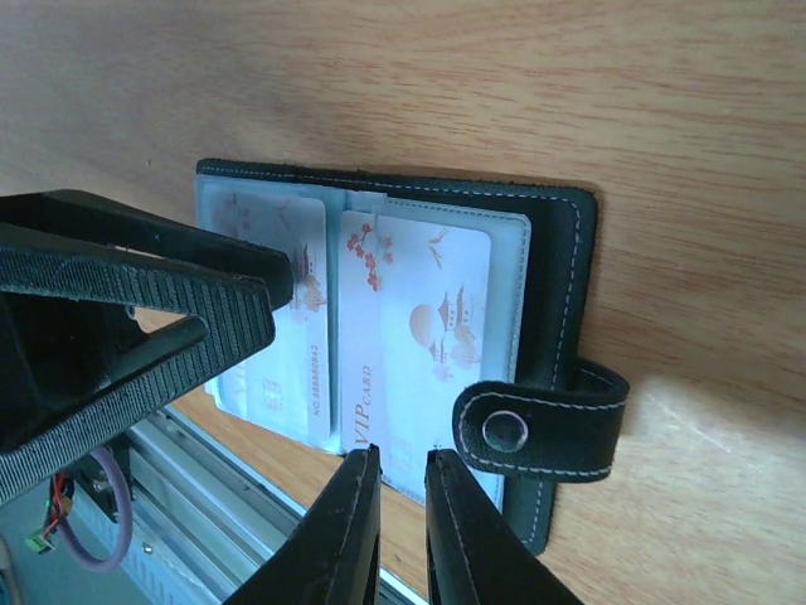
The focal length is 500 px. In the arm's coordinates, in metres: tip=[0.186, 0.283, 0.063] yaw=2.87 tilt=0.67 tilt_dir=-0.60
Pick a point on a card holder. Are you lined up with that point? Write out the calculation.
Card holder: at (542, 429)
Spot straight below the gripper: (460, 429)
Error right in the picture ≈ 0.018 m
Error up in the picture ≈ 0.004 m
Picture right, in the arm's axes = (cos(yaw), sin(yaw)) = (cos(2.87), sin(2.87)) = (-0.963, 0.268)
Picture up, in the arm's axes = (-sin(yaw), cos(yaw)) = (-0.268, -0.963)
Move = error right × picture right + error up × picture up = 0.018 × (-0.963, 0.268) + 0.004 × (-0.268, -0.963) = (-0.018, 0.001) m
Goal = tip + move = (0.186, 0.283) + (-0.018, 0.001) = (0.168, 0.284) m
Length of the move = √((-0.018)² + 0.001²) = 0.018 m
Lined up (within 0.02 m)? 0.018 < 0.02, so yes
